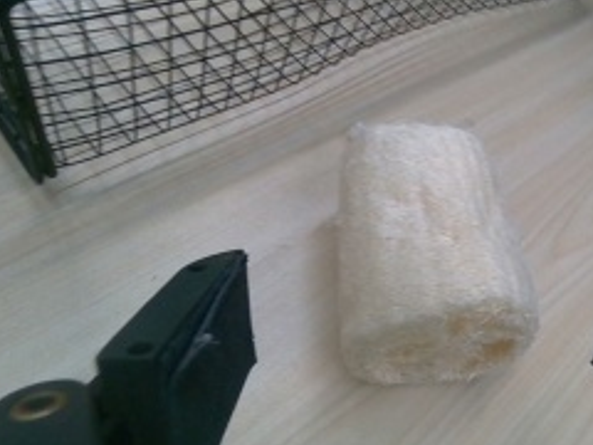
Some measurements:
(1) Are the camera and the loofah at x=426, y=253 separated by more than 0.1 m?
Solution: Yes
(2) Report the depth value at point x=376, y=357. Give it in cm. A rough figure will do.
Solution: Maybe 17 cm.
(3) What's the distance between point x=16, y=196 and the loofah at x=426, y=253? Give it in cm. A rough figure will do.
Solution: Roughly 14 cm in a straight line.
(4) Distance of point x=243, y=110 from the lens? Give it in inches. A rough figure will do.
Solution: Roughly 10 in from the viewpoint.
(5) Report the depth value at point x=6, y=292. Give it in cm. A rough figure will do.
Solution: It's 19 cm away.
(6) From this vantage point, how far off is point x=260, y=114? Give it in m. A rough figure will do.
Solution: About 0.25 m.
